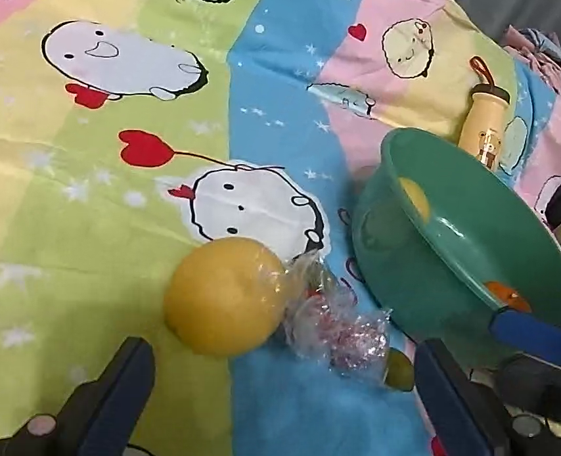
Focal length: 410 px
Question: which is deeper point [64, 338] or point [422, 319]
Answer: Point [422, 319]

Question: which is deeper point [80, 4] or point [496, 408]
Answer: Point [80, 4]

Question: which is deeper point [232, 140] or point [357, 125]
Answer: Point [357, 125]

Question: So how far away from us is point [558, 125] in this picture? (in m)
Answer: Approximately 0.633 meters

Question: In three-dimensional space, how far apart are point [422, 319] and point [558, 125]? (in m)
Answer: Approximately 0.658 meters

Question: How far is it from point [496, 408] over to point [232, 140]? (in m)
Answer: Approximately 0.285 meters

